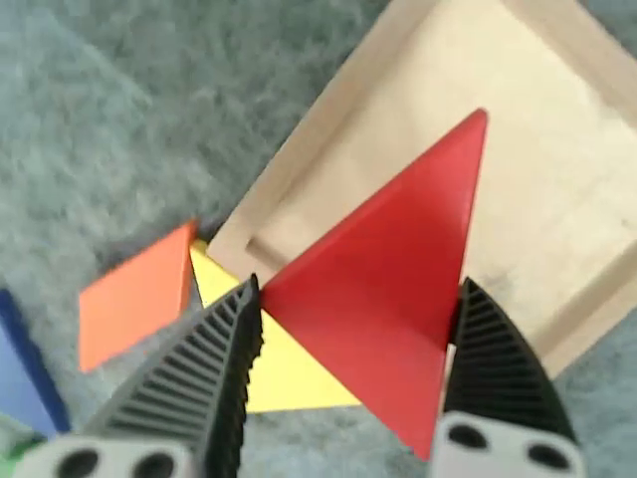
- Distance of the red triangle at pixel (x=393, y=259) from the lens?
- About 4.0 in
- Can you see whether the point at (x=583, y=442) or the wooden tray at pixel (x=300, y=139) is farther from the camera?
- The point at (x=583, y=442)
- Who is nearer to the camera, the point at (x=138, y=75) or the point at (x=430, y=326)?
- The point at (x=430, y=326)
